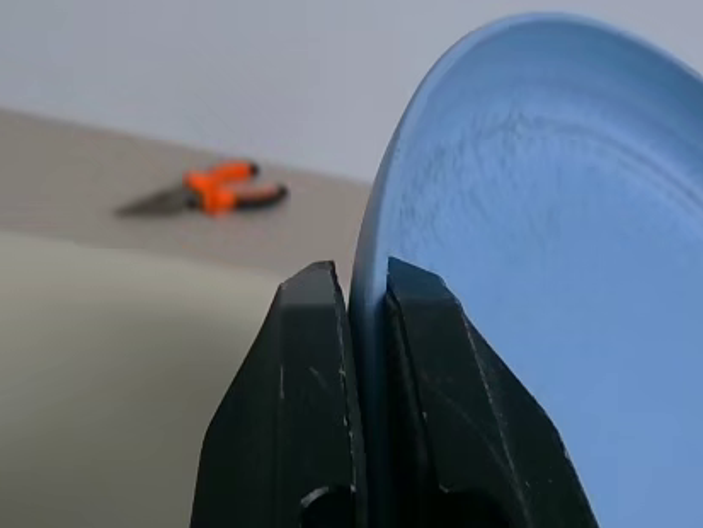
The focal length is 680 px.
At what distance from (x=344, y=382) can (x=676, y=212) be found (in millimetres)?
161

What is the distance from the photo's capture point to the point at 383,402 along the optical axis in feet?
0.254

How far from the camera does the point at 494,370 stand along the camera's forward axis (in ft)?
0.238

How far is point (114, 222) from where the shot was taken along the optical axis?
46.5 cm

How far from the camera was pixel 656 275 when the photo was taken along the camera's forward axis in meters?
0.183

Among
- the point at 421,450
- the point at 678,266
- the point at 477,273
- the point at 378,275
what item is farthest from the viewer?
the point at 678,266

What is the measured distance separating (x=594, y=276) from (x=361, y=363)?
0.101m

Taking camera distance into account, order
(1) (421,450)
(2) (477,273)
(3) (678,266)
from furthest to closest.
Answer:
(3) (678,266), (2) (477,273), (1) (421,450)

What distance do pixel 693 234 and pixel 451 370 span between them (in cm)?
15.6

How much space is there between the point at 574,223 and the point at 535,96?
33mm

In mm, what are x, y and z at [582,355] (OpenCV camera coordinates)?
(49, 19, 151)

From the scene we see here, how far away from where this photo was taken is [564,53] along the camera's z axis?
0.568 ft

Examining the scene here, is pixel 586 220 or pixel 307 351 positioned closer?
pixel 307 351

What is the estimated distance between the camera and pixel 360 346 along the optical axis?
83mm

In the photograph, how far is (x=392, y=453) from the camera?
0.073 m

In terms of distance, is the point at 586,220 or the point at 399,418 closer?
the point at 399,418

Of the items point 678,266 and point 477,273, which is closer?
point 477,273

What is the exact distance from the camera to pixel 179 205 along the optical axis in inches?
20.10

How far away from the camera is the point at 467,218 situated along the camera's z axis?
0.467ft

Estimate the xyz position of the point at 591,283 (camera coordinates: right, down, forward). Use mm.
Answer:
(56, 4, 164)

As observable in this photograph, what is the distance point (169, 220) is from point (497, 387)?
0.454 m

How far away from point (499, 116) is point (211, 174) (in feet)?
1.399

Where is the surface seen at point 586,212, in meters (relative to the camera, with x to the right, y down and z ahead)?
(0.058, -0.013, 0.173)
